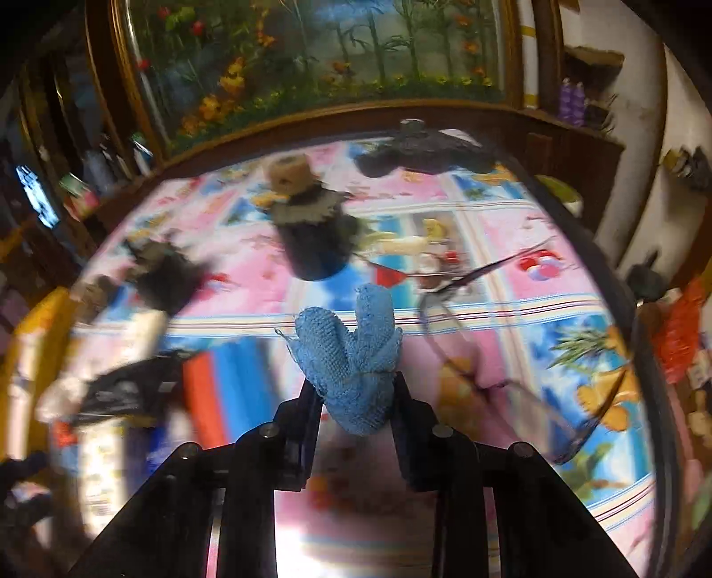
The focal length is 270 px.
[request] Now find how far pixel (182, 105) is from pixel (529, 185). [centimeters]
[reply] 155.4 centimeters
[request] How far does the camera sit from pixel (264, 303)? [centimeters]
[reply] 21.3 centimeters
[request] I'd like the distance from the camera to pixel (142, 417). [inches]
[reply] 4.8 inches
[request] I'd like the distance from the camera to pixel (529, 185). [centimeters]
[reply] 27.2 centimeters
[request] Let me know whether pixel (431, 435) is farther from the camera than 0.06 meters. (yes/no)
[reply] Yes
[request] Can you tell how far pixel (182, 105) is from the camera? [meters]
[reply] 0.910 meters
